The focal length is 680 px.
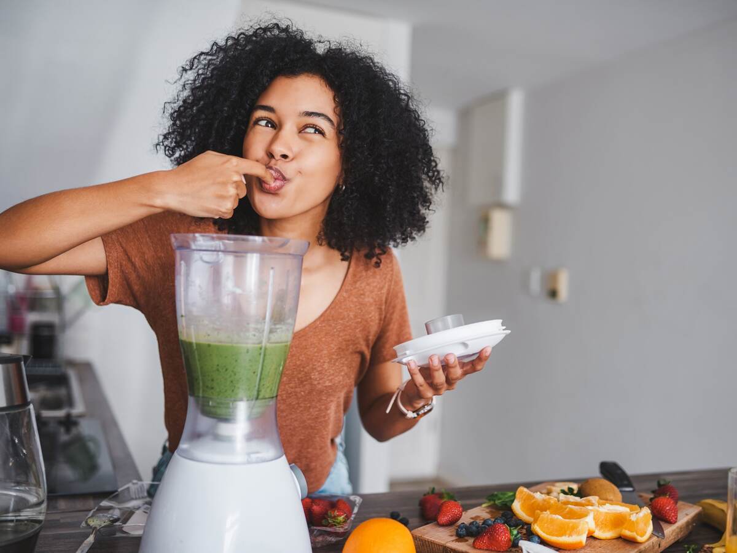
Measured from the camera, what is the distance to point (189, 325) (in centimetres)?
75

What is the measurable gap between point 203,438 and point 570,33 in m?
2.44

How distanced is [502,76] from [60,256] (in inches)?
111

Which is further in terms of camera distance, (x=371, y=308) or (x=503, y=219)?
(x=503, y=219)

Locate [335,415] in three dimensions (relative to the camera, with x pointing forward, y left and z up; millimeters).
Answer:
(1311, 64, -266)

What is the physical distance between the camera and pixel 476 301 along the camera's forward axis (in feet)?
13.2

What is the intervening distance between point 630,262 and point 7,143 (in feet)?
7.88

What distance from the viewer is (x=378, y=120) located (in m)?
1.22

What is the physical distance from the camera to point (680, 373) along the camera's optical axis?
258 cm

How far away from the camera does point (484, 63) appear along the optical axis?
3205 millimetres

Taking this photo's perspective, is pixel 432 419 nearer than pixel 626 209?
No

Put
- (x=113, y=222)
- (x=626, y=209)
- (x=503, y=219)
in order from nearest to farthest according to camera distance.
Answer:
(x=113, y=222) < (x=626, y=209) < (x=503, y=219)

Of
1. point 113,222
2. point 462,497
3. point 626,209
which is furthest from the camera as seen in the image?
point 626,209

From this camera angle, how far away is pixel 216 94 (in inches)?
49.0

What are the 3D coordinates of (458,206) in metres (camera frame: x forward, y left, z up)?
(4.25, -0.56, 0.43)

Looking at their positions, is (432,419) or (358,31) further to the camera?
(432,419)

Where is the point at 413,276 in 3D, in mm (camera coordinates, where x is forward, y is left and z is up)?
(4371, -286, 2)

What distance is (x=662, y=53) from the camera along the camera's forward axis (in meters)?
2.71

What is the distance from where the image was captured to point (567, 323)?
3.23 meters

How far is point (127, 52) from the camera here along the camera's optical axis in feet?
7.62

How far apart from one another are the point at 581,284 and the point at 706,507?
2101 mm

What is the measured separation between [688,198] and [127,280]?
2177 millimetres

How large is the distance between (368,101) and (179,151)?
40 cm
